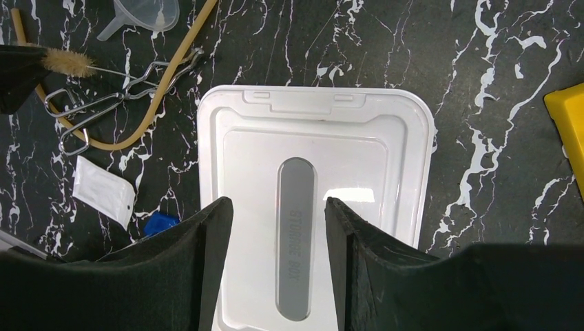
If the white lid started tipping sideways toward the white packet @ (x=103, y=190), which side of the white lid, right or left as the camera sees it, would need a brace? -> Left.
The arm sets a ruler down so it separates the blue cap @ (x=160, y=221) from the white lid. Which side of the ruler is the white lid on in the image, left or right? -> Right.
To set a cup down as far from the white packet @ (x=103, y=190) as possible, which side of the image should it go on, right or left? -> Right.
